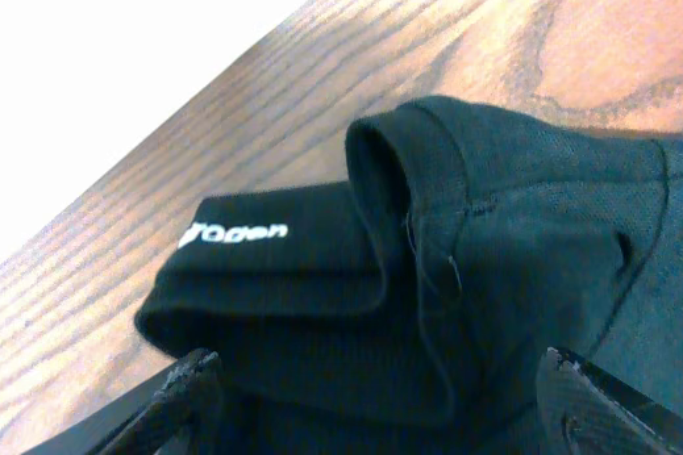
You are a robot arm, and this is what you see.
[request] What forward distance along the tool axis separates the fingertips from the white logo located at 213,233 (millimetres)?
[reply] Roughly 50 millimetres.
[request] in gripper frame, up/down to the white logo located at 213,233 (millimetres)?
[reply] 8 millimetres up.
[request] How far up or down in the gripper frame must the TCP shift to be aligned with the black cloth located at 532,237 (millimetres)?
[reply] 15 millimetres up.
